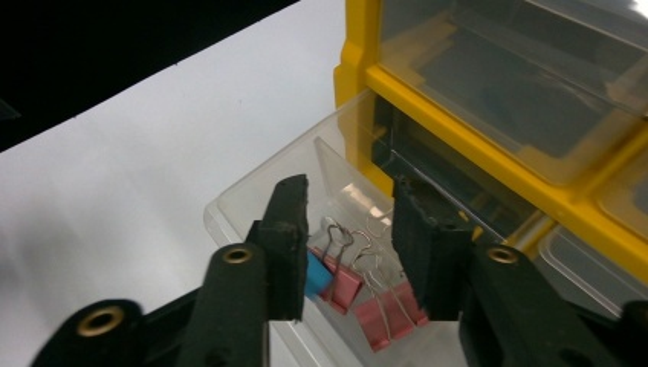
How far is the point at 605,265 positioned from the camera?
135mm

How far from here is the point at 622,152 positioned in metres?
0.11

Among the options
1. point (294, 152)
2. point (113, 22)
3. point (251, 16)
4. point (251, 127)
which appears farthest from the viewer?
point (251, 16)

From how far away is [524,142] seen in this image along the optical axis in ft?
0.46

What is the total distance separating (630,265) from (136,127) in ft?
1.31

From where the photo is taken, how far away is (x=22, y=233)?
291 millimetres

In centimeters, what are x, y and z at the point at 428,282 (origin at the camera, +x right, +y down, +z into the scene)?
(2.3, 2.2, 7.3)

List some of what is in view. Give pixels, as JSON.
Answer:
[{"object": "binder clips", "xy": [359, 294]}, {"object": "pulled-out clear drawer", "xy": [260, 199]}]

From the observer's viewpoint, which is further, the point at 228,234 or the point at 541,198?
the point at 228,234

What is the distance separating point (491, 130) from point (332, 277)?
0.399 feet

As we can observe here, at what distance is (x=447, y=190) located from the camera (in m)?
0.25

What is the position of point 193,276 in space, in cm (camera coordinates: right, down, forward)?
(-10.1, 7.2, 25.6)

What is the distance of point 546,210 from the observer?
0.14 metres

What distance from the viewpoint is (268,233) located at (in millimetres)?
76

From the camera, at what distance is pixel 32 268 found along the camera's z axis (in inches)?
10.66

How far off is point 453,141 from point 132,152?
30.7 cm

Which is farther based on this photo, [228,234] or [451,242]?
[228,234]

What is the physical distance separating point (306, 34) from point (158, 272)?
321 millimetres
